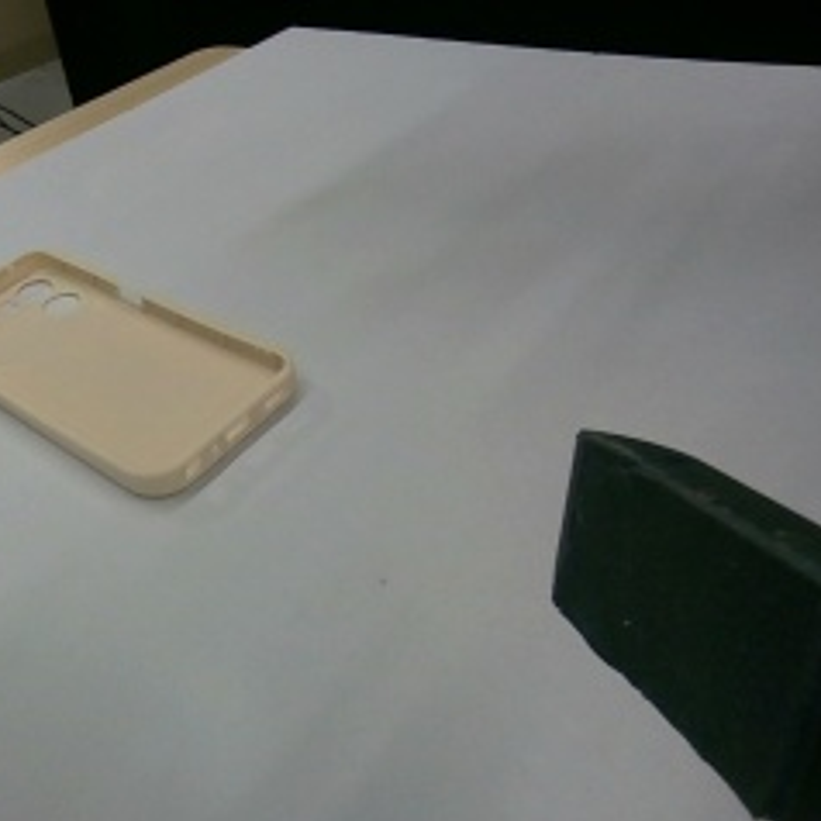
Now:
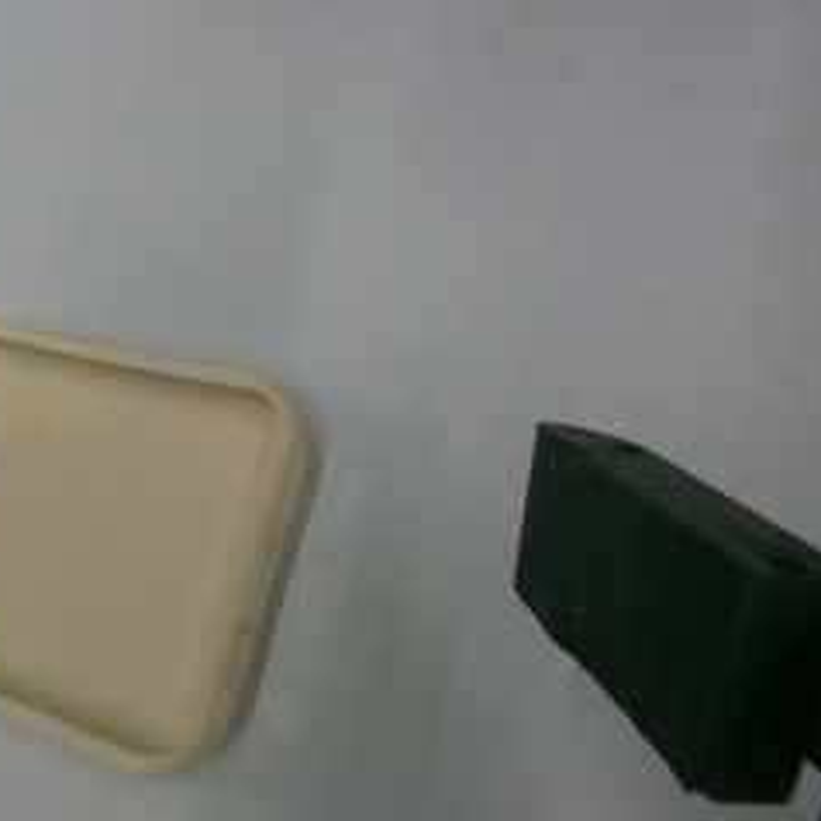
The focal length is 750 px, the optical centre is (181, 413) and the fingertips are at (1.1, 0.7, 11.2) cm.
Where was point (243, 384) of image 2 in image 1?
[271, 351]
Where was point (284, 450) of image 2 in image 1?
[277, 381]
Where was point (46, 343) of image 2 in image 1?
[176, 313]
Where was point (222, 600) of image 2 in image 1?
[203, 425]
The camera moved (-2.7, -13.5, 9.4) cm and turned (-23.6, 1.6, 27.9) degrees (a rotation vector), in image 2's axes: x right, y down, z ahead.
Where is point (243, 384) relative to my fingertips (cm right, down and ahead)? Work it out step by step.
Match in image 1: (271, 351)
Lens distortion: small
With the camera's turn undone = (271, 351) rotated by (23.6, -1.6, -27.9) degrees = (135, -14)
Disparity in y = -14 - 384 = -398 px
Pixels from centre = -14 - 413 = -427 px
Depth = (focal length × move down - pixels from centre × move ahead) / disparity = (750 × (-13.5) - (-427) × 9.4) / (-398) = (-10125 - (-4013.8)) / (-398) = -6111.2 / (-398) = 15.4 cm
Right of the camera = (x - centre x) × depth / focal length = (243 - 181) × 15.4 / 750 = 1.3 cm
Down from the camera = (y - centre y) × depth / focal length = (384 - 413) × 15.4 / 750 = -0.6 cm
From the fingertips = (right, down, depth) - fingertips = (1.3, -0.6, 15.4) - (1.1, 0.7, 11.2) = (0.2, -1.3, 4.2) cm
Is that point where the fingertips would close? no
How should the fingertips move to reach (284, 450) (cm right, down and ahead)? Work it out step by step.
Match in image 1: (277, 381)
Lens distortion: small
With the camera's turn undone = (277, 381) rotated by (23.6, -1.6, -27.9) degrees = (157, 17)
Disparity in y = 17 - 450 = -433 px
Pixels from centre = 17 - 413 = -396 px
Depth = (focal length × move down - pixels from centre × move ahead) / disparity = (750 × (-13.5) - (-396) × 9.4) / (-433) = (-10125 - (-3722.4)) / (-433) = -6402.6 / (-433) = 14.8 cm
Right of the camera = (x - centre x) × depth / focal length = (284 - 181) × 14.8 / 750 = 2.0 cm
Down from the camera = (y - centre y) × depth / focal length = (450 - 413) × 14.8 / 750 = 0.7 cm
From the fingertips = (right, down, depth) - fingertips = (2.0, 0.7, 14.8) - (1.1, 0.7, 11.2) = (0.9, 0.0, 3.6) cm
Is that point where the fingertips would close? no
